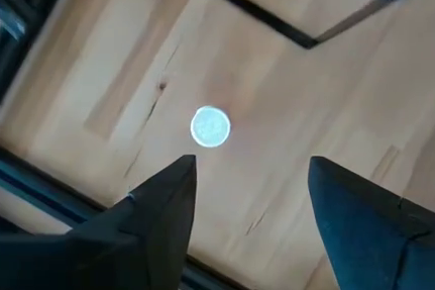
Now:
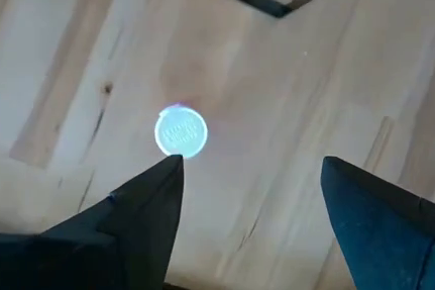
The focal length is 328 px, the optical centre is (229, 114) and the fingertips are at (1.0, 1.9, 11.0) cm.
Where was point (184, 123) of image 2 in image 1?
[213, 120]
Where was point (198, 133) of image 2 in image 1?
[222, 130]
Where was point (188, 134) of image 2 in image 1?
[215, 129]
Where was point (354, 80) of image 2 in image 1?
[367, 109]
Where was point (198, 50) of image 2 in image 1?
[236, 65]
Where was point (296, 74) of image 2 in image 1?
[315, 96]
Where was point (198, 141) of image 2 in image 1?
[222, 136]
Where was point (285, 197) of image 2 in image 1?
[291, 197]
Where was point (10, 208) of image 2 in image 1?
[77, 165]
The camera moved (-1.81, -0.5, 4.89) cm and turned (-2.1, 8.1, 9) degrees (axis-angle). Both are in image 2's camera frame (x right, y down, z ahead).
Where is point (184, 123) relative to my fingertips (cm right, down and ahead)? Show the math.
Match in image 1: (213, 120)
Lens distortion: small
Corrected for the turn = (213, 120) rotated by (2.1, -8.1, -9) degrees = (166, 114)
Parallax in x = 166 - 184 = -18 px
Pixels from centre = 166 - 229 = -63 px
Depth = (focal length × move right - pixels from centre × move ahead) / parallax = (328 × (-1.81) - (-63) × 4.89) / (-18) = (-593.68 - (-308.07)) / (-18) = -285.61 / (-18) = 15.9 cm
Right of the camera = (x - centre x) × depth / focal length = (184 - 229) × 15.9 / 328 = -2.2 cm
Down from the camera = (y - centre y) × depth / focal length = (123 - 114) × 15.9 / 328 = 0.4 cm
From the fingertips = (right, down, depth) - fingertips = (-2.2, 0.4, 15.9) - (1.0, 1.9, 11.0) = (-3.2, -1.5, 4.9) cm
Between the fingers? no
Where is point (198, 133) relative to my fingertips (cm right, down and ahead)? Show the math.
Match in image 1: (222, 130)
Lens distortion: small
Corrected for the turn = (222, 130) rotated by (2.1, -8.1, -9) degrees = (177, 123)
Parallax in x = 177 - 198 = -21 px
Pixels from centre = 177 - 229 = -52 px
Depth = (focal length × move right - pixels from centre × move ahead) / parallax = (328 × (-1.81) - (-52) × 4.89) / (-21) = (-593.68 - (-254.28)) / (-21) = -339.4 / (-21) = 16.2 cm
Right of the camera = (x - centre x) × depth / focal length = (198 - 229) × 16.2 / 328 = -1.5 cm
Down from the camera = (y - centre y) × depth / focal length = (133 - 114) × 16.2 / 328 = 0.9 cm
From the fingertips = (right, down, depth) - fingertips = (-1.5, 0.9, 16.2) - (1.0, 1.9, 11.0) = (-2.5, -1.0, 5.2) cm
Between the fingers? no
